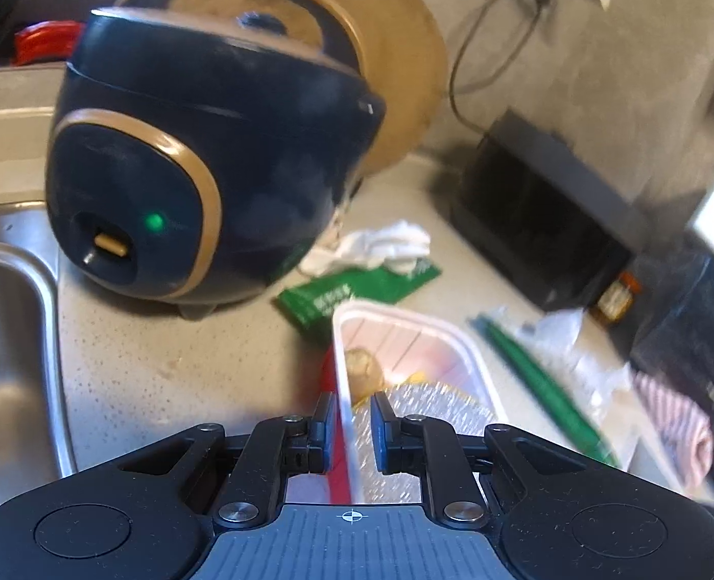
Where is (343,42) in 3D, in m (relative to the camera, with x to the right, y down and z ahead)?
(-0.008, -0.152, 0.198)

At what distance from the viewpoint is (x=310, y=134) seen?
182 millimetres

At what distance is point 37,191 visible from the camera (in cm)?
27.6

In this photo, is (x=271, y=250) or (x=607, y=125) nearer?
(x=271, y=250)

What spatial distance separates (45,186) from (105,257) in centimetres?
6.5

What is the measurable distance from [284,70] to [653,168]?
800 millimetres

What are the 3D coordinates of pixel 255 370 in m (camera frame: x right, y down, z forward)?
(-0.069, 0.054, 0.250)

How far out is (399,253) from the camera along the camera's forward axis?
1.149 ft

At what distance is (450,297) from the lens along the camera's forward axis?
448mm

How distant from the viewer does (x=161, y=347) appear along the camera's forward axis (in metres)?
0.23

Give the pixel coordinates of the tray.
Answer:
[453, 332]

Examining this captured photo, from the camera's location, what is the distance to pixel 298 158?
18.7cm

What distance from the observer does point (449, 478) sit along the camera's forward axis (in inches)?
2.76

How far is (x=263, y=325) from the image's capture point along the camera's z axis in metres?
0.28

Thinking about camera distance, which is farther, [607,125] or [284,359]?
[607,125]

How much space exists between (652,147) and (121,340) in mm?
921

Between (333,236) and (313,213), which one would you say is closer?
(313,213)

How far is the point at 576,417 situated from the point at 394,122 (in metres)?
0.40
